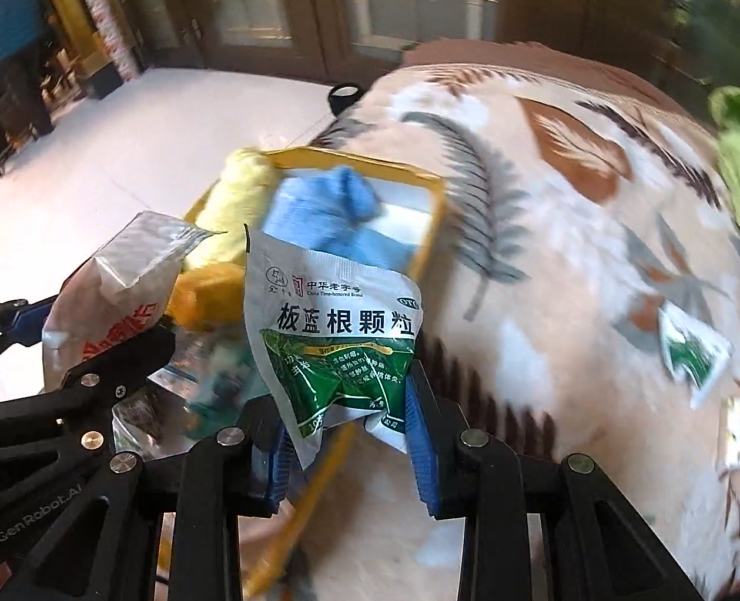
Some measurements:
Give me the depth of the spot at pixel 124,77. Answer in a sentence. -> The distance from the camera to the spot at pixel 124,77 is 164.5 centimeters.
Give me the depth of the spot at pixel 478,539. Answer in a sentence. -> The distance from the camera to the spot at pixel 478,539 is 5.1 centimeters.
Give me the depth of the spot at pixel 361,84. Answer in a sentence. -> The distance from the camera to the spot at pixel 361,84 is 115.5 centimeters.
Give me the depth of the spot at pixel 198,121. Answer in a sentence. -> The distance from the camera to the spot at pixel 198,121 is 119.0 centimeters.
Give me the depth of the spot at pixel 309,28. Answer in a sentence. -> The distance from the camera to the spot at pixel 309,28 is 103.0 centimeters.
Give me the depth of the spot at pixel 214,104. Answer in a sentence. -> The distance from the camera to the spot at pixel 214,104 is 125.2 centimeters.
